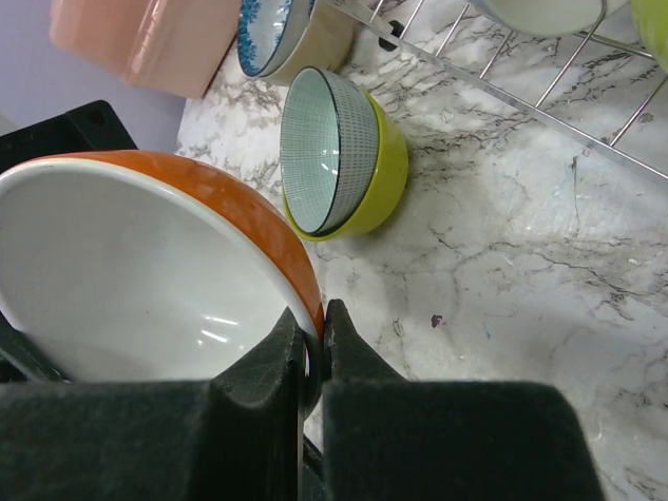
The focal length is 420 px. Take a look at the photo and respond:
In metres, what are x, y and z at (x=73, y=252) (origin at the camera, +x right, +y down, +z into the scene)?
(-0.094, 0.001, 0.149)

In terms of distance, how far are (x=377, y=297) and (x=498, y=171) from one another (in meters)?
0.124

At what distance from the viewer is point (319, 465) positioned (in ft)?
1.085

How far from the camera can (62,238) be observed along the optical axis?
0.143 meters

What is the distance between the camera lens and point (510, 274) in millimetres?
234

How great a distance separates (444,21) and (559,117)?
5.12 inches

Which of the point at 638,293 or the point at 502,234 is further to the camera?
the point at 502,234

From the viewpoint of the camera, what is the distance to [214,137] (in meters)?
0.617

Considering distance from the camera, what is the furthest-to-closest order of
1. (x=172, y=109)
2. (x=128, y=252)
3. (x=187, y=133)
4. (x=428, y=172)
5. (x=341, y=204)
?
1. (x=172, y=109)
2. (x=187, y=133)
3. (x=428, y=172)
4. (x=341, y=204)
5. (x=128, y=252)

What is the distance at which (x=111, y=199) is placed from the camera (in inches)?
5.48

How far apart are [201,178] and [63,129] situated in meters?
0.144

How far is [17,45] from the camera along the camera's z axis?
0.634 metres

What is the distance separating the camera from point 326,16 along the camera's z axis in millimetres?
337

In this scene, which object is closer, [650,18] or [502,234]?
[650,18]

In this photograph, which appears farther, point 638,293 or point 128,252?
point 638,293

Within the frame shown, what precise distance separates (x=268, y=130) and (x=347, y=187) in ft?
0.910

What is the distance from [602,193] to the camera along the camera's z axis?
0.204 m

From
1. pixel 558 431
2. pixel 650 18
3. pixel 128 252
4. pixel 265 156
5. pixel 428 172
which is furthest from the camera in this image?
pixel 265 156

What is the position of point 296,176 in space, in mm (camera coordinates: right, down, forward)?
(-31, -59, 334)

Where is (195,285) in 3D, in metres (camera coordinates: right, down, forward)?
(-0.057, 0.014, 0.171)

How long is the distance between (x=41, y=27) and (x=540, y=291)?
31.51 inches

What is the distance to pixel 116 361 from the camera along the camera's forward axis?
167mm

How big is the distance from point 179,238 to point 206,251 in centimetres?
1.1
